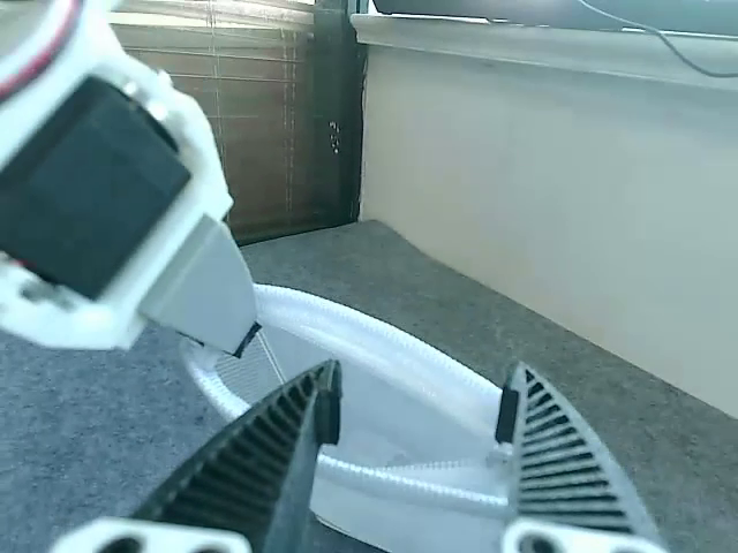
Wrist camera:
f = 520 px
Operator: What's the depth to the wall seen at (554, 173)? Round it.
Robot: ~18 in
Operator: Pixel (111, 283) to the wall seen at (554, 173), how far? Round it.
Robot: ~16 in
Operator: I'd like to know which is nearer the camera: pixel (226, 62) or pixel (111, 283).
Robot: pixel (111, 283)
Operator: Pixel (536, 485) or pixel (318, 37), farther from camera?
Robot: pixel (318, 37)
Operator: I wonder if pixel (40, 380) is further away from the camera than pixel (439, 198). Answer yes or no.
Robot: no
